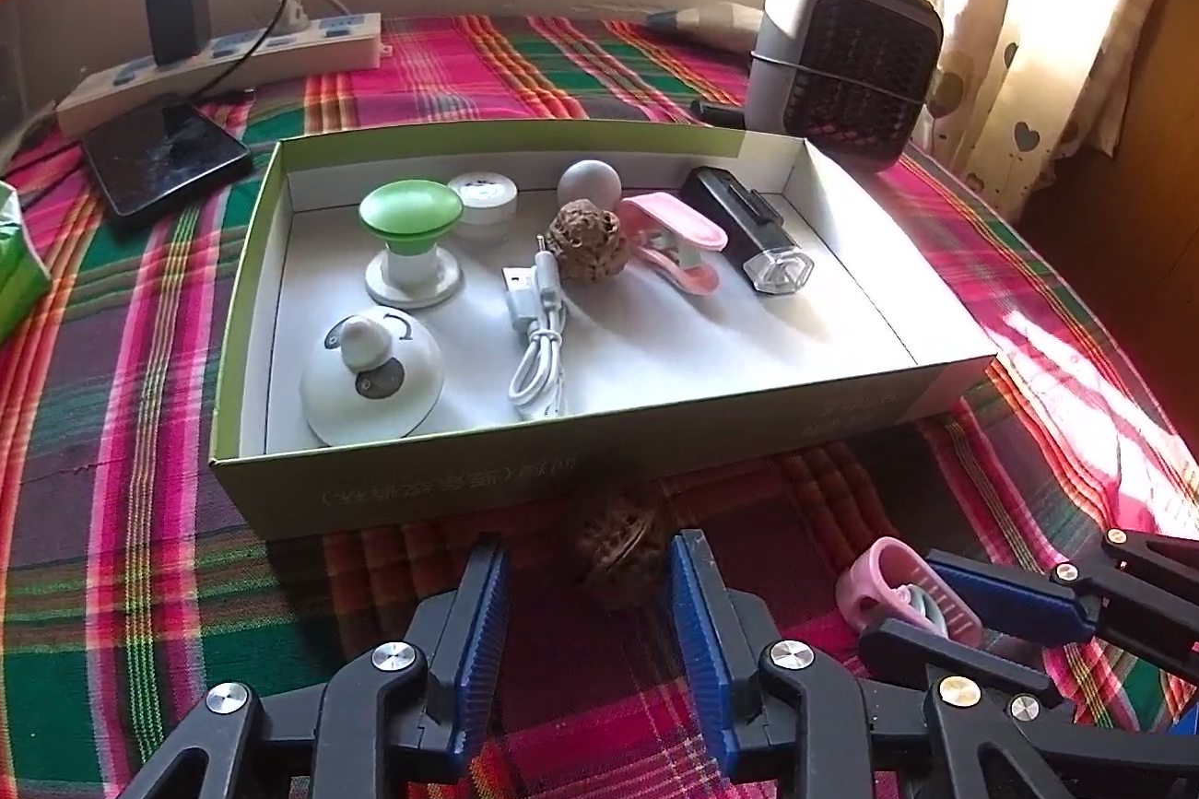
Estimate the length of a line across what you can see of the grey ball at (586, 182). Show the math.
Physical size ≈ 2.4 cm
Edge pixels: (559, 179), (621, 187)
Size in pixels = √((621 − 559)² + (187 − 179)²) = 63 px
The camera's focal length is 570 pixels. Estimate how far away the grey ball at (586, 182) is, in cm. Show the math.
Depth = focal length × physical size ÷ size in pixels = 570 × 2.4 ÷ 63 = 21.7 cm
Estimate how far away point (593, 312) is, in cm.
19.1
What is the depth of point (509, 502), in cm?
14.0
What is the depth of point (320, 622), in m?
0.115
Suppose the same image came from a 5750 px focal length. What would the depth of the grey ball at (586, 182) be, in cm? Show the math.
Depth = focal length × physical size ÷ size in pixels = 5750 × 2.4 ÷ 63 = 219.0 cm
